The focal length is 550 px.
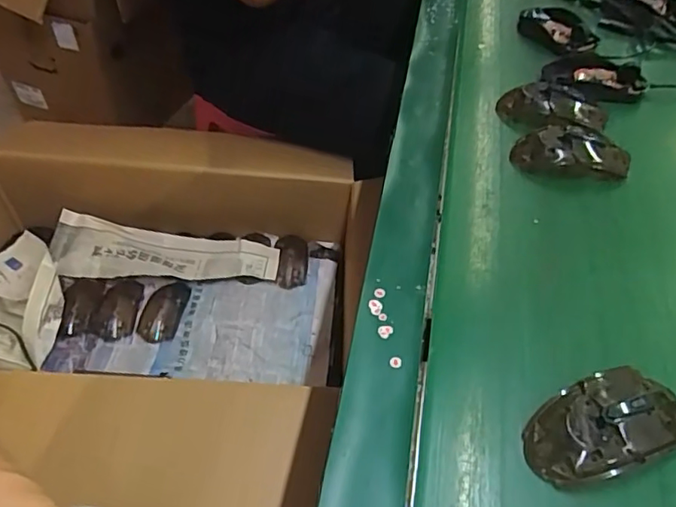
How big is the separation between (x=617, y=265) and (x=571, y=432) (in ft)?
0.585

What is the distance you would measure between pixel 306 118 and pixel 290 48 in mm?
141

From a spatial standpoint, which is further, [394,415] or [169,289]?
[169,289]

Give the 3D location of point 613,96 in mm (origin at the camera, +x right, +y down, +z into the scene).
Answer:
(306, -173, 606)

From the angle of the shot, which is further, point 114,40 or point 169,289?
point 114,40

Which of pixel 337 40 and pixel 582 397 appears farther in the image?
pixel 337 40

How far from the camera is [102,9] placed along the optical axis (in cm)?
139.0

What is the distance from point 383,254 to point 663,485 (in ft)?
0.814

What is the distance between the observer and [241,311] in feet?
2.908

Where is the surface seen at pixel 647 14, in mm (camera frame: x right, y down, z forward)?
(402, -310, 711)

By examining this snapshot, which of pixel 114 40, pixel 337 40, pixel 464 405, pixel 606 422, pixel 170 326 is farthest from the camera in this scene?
pixel 114 40

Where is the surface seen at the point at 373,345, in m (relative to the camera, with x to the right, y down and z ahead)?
(0.026, 0.066, 0.397)

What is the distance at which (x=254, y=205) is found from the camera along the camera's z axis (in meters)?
0.936

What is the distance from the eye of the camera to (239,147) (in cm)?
97.2

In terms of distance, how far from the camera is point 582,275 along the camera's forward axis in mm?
439

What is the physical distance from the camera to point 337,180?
888mm

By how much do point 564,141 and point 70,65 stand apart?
1369 millimetres

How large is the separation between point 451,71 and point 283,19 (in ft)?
1.656

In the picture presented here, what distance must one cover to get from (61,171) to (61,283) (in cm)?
18.1

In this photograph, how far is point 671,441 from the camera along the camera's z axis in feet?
1.090

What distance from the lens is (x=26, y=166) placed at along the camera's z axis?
2.930 ft

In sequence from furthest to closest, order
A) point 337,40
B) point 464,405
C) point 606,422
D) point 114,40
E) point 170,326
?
point 114,40
point 337,40
point 170,326
point 464,405
point 606,422

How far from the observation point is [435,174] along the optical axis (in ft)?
1.685
